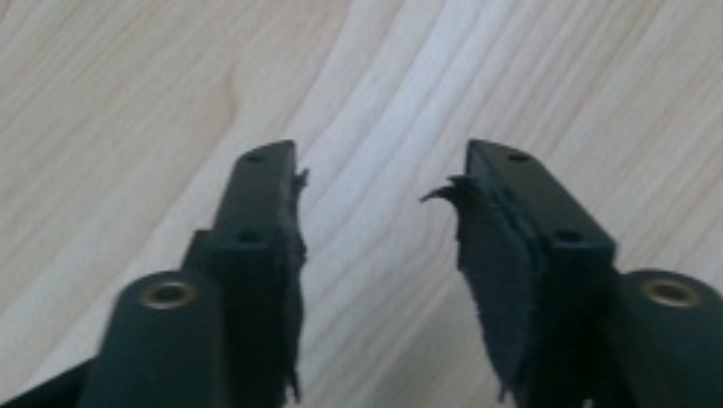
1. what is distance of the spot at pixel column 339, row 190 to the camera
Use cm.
15.6cm
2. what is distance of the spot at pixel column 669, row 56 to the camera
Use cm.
15.3cm
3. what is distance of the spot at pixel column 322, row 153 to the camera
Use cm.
16.1cm
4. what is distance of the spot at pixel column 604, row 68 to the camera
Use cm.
15.5cm
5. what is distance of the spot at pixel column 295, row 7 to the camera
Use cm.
18.1cm
